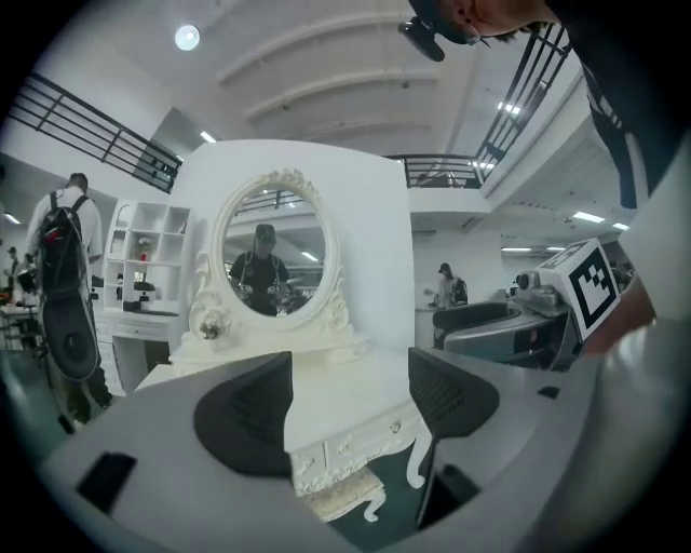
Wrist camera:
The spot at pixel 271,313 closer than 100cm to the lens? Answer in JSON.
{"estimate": true}

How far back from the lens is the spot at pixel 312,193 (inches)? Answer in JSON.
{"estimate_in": 28.5}

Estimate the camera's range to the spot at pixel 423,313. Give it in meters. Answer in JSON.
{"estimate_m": 2.828}

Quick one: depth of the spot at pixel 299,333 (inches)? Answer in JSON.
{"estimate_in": 24.9}

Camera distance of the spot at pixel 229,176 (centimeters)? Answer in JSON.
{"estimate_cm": 136.6}

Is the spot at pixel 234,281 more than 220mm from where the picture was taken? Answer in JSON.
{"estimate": true}

